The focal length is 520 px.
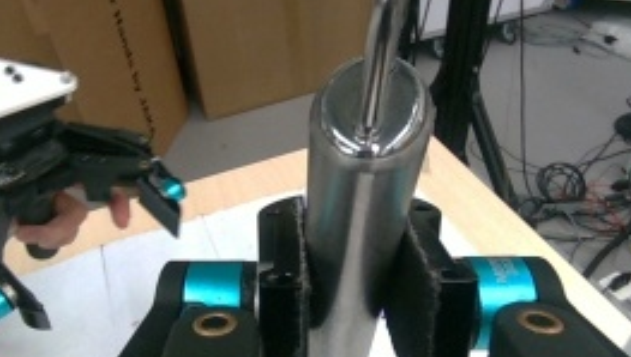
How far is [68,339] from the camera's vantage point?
19.69 inches

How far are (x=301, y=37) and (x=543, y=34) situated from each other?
120.6cm

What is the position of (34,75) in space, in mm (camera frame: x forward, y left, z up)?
(277, 151, 55)

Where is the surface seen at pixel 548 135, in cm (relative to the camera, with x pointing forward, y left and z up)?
(188.9, -81.6, 14.8)

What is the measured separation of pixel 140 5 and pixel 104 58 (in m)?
0.30

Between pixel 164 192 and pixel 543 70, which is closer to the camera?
pixel 164 192

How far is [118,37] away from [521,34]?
5.894 ft

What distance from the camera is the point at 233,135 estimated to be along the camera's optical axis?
1.96 metres

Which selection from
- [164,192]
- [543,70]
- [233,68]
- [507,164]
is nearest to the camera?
[164,192]

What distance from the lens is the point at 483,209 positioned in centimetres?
63.3

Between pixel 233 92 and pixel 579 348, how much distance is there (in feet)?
6.61

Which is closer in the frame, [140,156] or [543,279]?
[543,279]

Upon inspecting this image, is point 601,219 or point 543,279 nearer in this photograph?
point 543,279

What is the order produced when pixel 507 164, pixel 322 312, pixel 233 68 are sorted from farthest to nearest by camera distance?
pixel 233 68, pixel 507 164, pixel 322 312

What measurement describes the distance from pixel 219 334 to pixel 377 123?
0.04m

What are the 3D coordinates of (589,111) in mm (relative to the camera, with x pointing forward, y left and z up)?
(1990, -1005, 244)

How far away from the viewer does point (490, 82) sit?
7.213 ft

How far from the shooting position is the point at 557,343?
64 millimetres

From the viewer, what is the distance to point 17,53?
163.7 cm

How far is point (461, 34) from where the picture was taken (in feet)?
4.60

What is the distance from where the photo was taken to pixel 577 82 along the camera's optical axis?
2157mm

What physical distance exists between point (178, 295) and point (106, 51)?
155.4cm

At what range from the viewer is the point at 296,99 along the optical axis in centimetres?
214.8
